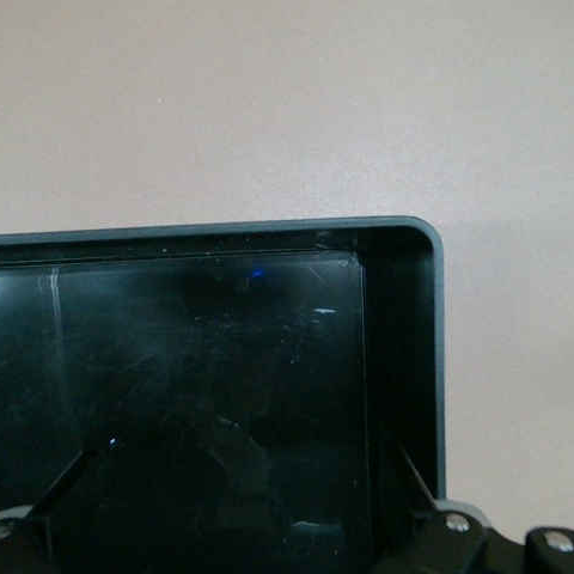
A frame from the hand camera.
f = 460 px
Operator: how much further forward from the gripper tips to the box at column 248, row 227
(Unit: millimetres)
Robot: 8 millimetres
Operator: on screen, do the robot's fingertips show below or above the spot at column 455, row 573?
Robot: above
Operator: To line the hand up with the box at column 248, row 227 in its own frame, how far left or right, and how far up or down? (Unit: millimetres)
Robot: right: 2 millimetres, up: 81 millimetres
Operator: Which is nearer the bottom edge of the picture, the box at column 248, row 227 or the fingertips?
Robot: the fingertips
